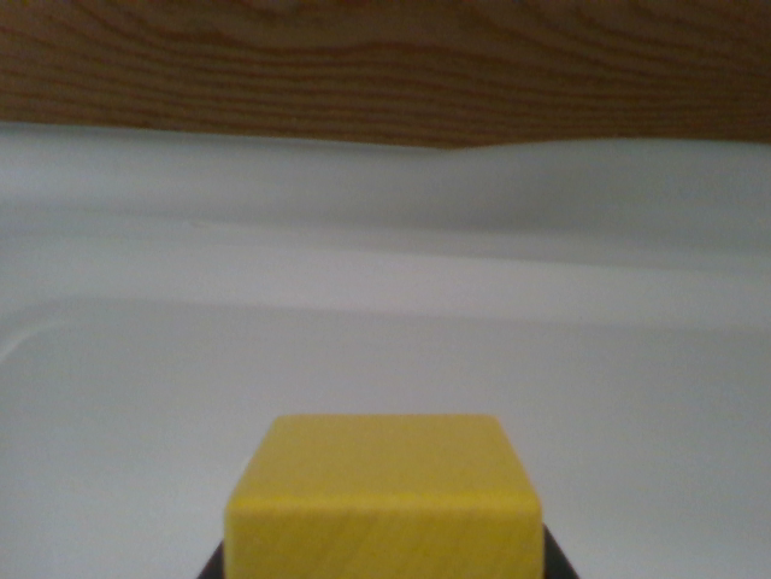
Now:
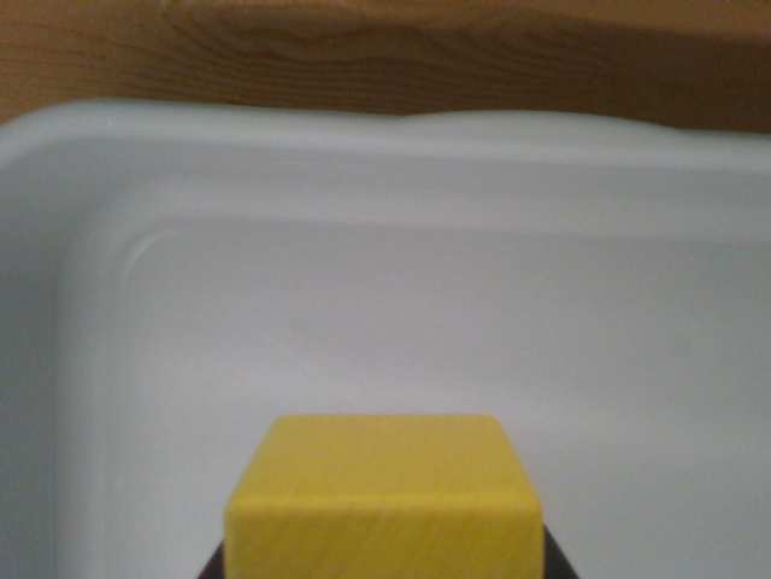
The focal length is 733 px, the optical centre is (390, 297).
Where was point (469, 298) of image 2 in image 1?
[533, 426]
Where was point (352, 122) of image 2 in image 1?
[343, 161]
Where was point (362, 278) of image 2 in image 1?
[361, 394]
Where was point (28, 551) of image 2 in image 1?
out of view
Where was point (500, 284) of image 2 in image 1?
[584, 404]
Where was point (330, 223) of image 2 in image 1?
[311, 309]
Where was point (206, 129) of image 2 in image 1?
[43, 176]
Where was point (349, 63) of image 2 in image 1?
[342, 51]
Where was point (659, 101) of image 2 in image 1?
out of view
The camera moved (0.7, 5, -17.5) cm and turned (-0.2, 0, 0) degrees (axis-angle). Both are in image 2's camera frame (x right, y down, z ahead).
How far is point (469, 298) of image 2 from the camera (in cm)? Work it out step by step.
Match in image 1: (533, 426)
Lens distortion: small
Without the rotation = (533, 426) rotated by (0.2, 0, 0) degrees = (533, 423)
Parallax in y = 423 − 298 = 125 px
Pixels from centre = 423 − 297 = 126 px
Depth = (focal length × move down − pixels from centre × move ahead) / parallax = (733 × 5 − 126 × (-17.5)) / 125 = (3665 − (-2205)) / 125 = 5870 / 125 = 47.0 cm
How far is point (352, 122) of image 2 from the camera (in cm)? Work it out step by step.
Match in image 1: (343, 161)
Lens distortion: small
Without the rotation = (343, 161) rotated by (0.2, 0, 0) degrees = (343, 158)
Parallax in y = 158 − 122 = 36 px
Pixels from centre = 158 − 297 = -139 px
Depth = (focal length × move down − pixels from centre × move ahead) / parallax = (733 × 5 − (-139) × (-17.5)) / 36 = (3665 − 2432.5) / 36 = 1232.5 / 36 = 34.2 cm
